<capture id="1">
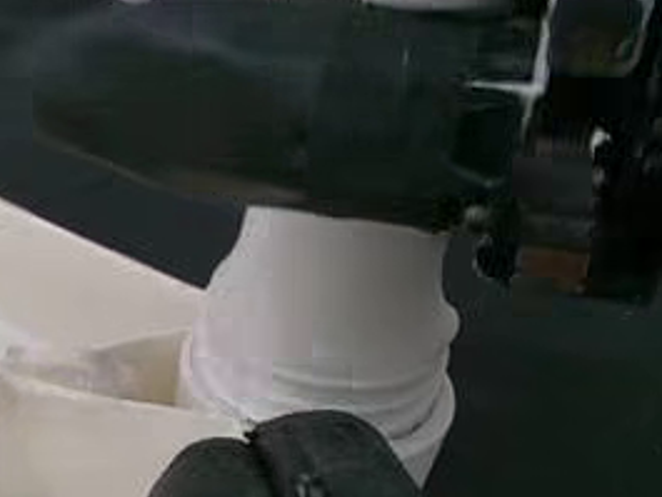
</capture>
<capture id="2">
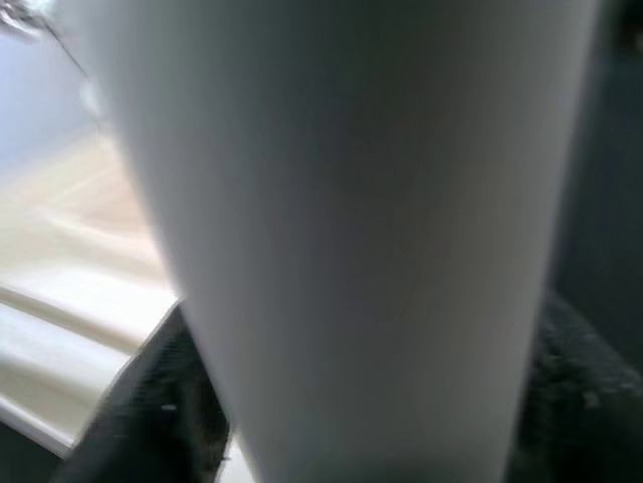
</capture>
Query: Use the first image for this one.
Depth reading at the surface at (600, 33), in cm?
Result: 13.0 centimeters
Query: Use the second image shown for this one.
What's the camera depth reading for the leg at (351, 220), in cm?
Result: 4.5 centimeters
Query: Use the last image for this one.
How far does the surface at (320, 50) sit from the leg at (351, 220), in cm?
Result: 1.7 centimeters
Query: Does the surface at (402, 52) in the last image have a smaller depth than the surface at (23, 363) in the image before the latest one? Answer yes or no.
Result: yes
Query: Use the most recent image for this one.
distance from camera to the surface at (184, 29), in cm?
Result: 4.2 centimeters
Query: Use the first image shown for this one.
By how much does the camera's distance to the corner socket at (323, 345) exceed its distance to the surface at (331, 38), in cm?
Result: 4.7 centimeters
